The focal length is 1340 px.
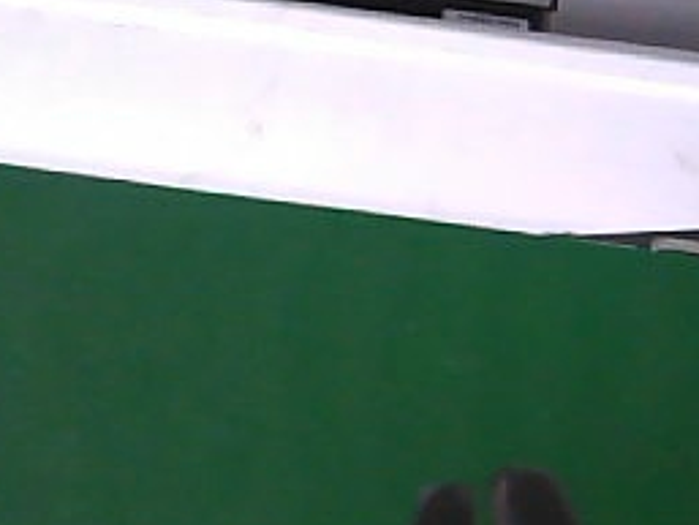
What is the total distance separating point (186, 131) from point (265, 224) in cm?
13.6

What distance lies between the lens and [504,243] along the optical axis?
1.299ft

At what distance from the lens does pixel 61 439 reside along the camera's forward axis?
35.0 cm

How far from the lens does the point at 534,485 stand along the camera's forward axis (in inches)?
4.41

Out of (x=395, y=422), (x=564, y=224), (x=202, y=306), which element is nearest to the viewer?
(x=395, y=422)

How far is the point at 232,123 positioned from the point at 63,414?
19.8 cm

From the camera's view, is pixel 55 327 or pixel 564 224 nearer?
pixel 55 327

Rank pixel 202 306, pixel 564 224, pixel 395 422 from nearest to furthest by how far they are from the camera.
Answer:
1. pixel 395 422
2. pixel 202 306
3. pixel 564 224

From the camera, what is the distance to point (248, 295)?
38.2 cm

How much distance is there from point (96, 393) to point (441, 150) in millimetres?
204

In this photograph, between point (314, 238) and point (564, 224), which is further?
point (564, 224)

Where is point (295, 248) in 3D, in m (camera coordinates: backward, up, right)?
(-0.393, 0.004, -0.016)

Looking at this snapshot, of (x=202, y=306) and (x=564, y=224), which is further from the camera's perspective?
(x=564, y=224)

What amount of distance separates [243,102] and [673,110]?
0.174 meters

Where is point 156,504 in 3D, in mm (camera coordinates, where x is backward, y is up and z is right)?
(-338, -59, -47)

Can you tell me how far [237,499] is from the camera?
33.9 centimetres

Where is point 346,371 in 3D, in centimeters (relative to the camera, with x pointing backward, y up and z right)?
(-36.5, -2.9, -0.1)

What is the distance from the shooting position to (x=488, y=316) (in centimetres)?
37.8

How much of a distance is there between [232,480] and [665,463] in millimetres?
111

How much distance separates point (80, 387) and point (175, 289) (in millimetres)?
40

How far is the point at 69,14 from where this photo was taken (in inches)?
22.45

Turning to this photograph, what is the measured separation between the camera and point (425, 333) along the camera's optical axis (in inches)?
14.72

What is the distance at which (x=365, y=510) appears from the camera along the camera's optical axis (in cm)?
33.7
